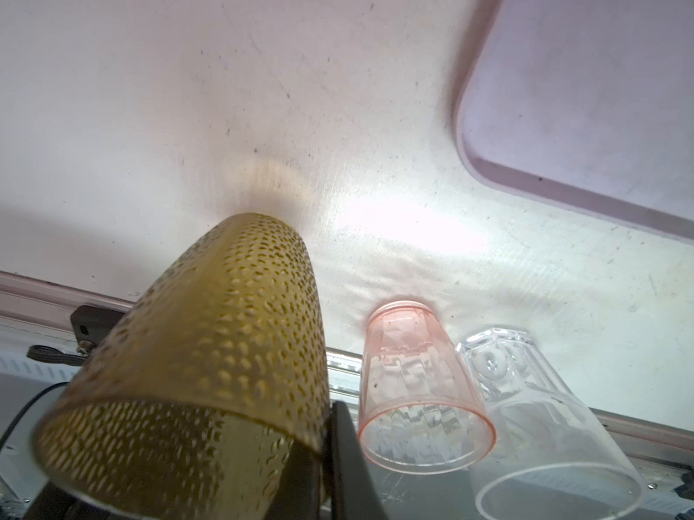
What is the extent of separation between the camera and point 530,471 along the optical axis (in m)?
0.15

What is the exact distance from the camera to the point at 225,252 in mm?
99

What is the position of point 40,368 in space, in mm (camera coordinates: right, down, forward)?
(-293, 97, 255)

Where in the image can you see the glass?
[214, 351]

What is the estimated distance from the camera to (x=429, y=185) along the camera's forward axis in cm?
16.8

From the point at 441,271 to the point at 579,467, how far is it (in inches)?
4.67

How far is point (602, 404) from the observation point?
0.28 metres

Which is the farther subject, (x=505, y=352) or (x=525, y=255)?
(x=505, y=352)

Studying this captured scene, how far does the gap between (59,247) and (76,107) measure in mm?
101

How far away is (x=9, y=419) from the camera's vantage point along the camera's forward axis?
0.987 ft

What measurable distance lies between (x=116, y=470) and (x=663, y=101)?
0.27 m

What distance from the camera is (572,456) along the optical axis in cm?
15.6

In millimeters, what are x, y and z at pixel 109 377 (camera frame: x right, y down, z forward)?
(-51, 24, 59)

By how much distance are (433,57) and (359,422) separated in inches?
6.89

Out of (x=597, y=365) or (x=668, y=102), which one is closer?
(x=668, y=102)

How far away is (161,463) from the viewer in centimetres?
11.2

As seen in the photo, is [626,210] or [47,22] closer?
[47,22]

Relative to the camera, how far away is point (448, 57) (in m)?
0.14
